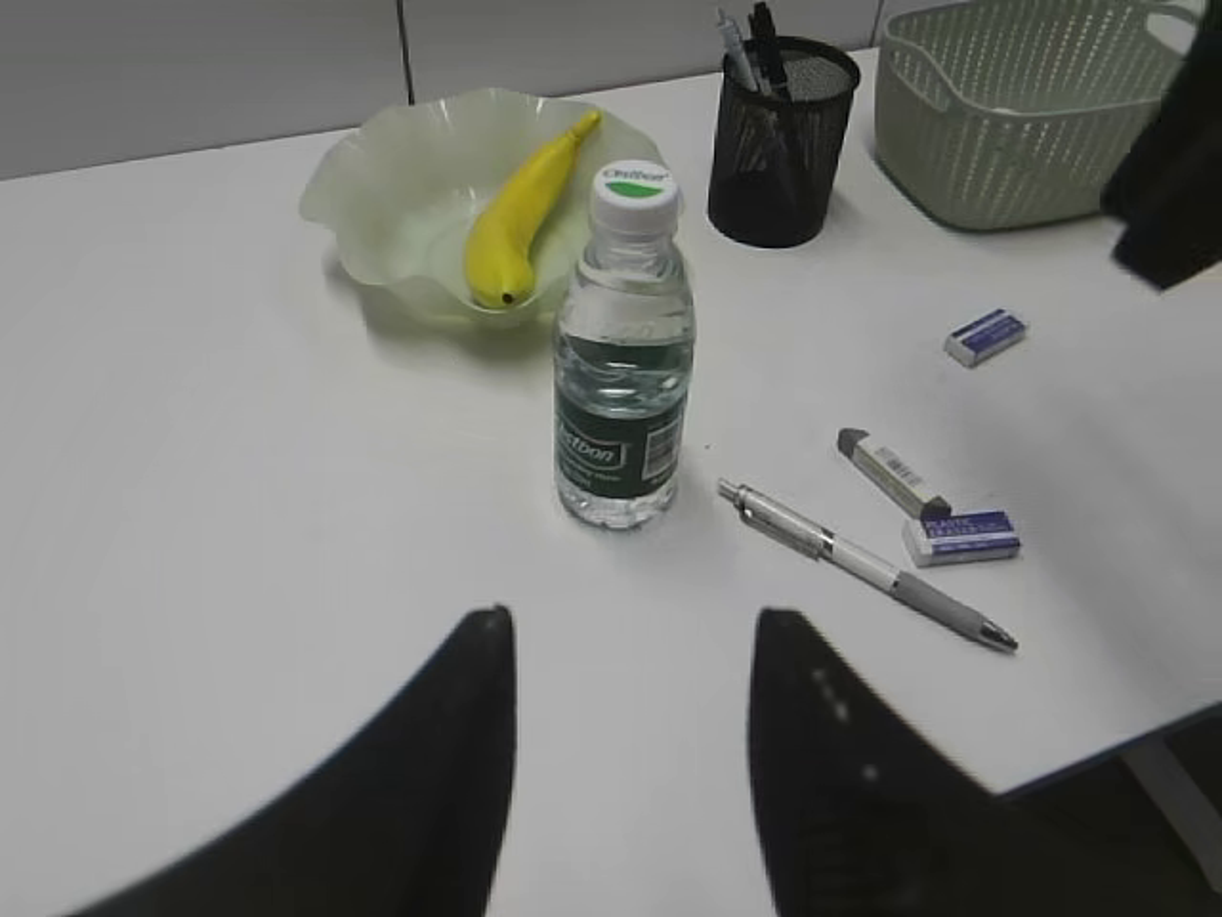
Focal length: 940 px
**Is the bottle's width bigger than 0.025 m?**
yep

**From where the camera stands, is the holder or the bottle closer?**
the bottle

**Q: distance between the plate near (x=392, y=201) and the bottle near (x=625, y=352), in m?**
approximately 0.283 m

